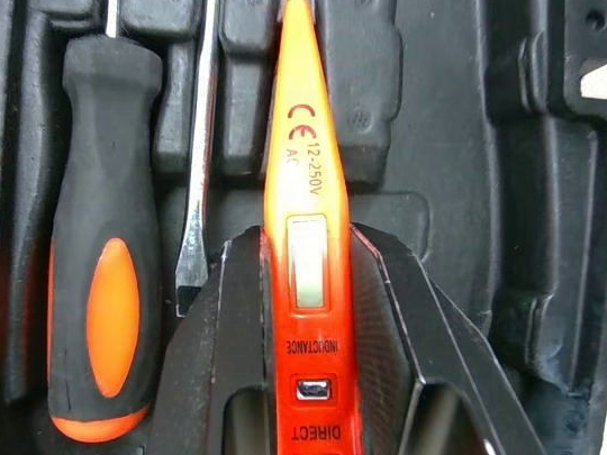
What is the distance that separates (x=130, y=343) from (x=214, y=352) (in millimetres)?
44

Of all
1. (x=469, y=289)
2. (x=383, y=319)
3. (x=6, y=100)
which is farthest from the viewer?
(x=469, y=289)

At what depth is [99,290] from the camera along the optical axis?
9.5 cm

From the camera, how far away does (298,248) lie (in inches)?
3.58

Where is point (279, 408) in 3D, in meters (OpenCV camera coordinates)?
(-0.005, 0.036, 0.088)

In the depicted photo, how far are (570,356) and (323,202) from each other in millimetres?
81

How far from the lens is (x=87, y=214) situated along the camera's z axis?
0.322 feet

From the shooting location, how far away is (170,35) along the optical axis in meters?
0.10

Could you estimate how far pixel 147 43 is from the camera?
0.10 m

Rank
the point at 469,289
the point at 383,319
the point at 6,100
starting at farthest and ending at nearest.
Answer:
1. the point at 469,289
2. the point at 6,100
3. the point at 383,319

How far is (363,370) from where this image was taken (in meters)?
0.08

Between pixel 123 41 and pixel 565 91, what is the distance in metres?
0.11

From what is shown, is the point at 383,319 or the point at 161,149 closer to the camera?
the point at 383,319

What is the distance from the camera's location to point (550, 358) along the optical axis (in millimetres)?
118

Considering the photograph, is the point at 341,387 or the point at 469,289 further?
the point at 469,289

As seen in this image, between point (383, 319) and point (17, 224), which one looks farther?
point (17, 224)

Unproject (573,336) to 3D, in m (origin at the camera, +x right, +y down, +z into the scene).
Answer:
(0.071, 0.029, 0.119)

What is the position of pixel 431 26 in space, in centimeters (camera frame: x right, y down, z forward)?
(3.7, -5.8, 12.7)

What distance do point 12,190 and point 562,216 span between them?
0.446ft

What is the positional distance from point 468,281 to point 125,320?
0.09 metres

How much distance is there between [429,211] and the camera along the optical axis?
0.13 meters

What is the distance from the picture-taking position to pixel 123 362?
0.312 feet

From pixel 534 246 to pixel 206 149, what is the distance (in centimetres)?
9.0
